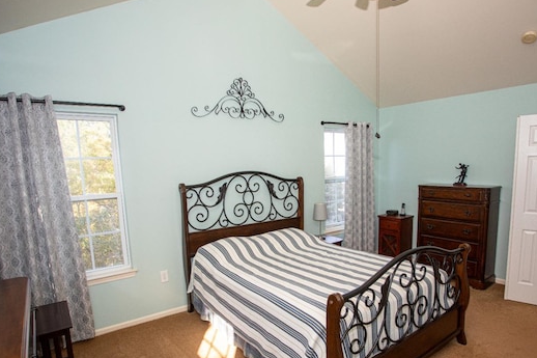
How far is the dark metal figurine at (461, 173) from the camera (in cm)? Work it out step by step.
Opposite edges: (462, 163), (459, 185)
Physical span: about 28.8 cm
Span in pixels = sqrt((462 - 459)^2 + (185 - 163)^2) = 22 px
Focal length: about 340 px
Distance = focal length * physical span / span in pixels = 340 * 28.8 / 22 = 445.1 cm
